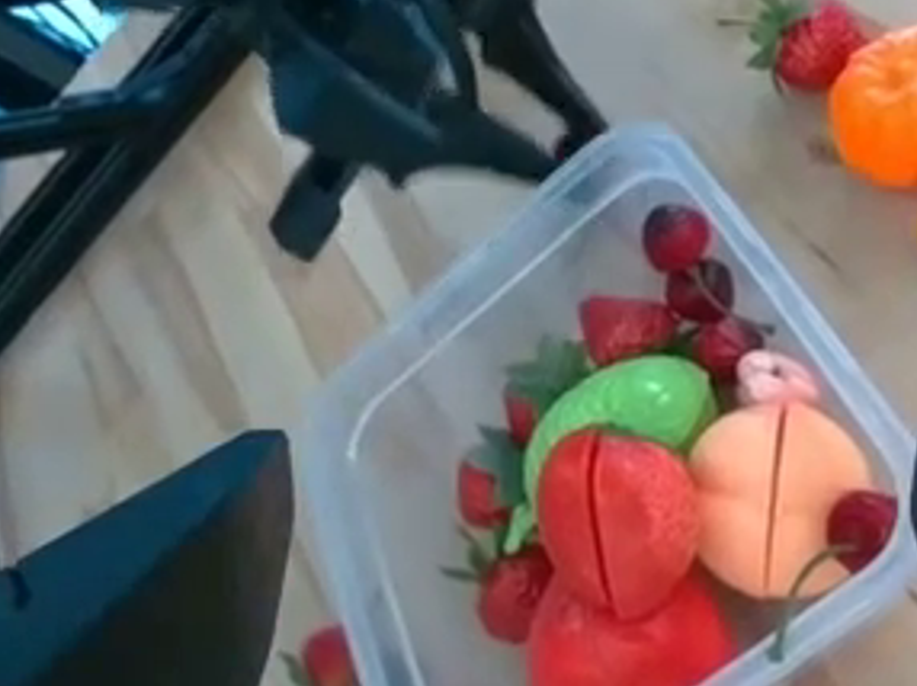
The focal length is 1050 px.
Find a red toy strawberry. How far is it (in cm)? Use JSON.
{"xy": [806, 33], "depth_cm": 35.7}
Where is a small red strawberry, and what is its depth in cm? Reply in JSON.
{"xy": [322, 665], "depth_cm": 38.7}
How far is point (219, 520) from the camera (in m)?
0.084
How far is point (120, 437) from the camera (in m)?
0.552
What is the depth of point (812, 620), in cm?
23.8
